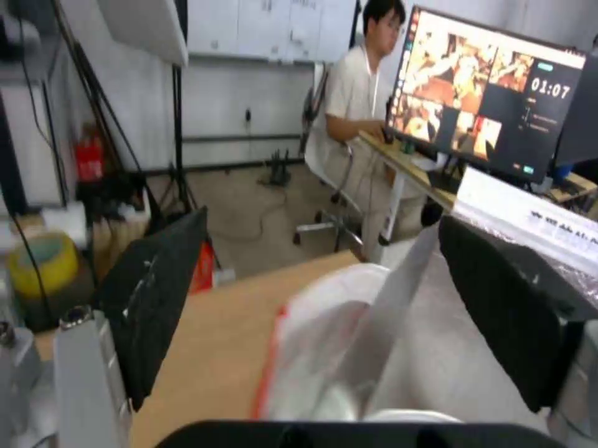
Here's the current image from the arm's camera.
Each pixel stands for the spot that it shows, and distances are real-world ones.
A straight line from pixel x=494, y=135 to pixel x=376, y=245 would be 0.644m long.
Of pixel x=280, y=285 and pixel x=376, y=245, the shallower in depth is pixel x=280, y=285.
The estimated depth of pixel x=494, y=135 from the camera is 1.113m.
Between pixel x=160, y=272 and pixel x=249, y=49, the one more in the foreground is pixel x=160, y=272.
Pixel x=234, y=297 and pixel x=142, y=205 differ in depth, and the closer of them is pixel x=234, y=297.
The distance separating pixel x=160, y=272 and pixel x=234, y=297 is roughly 0.528m.
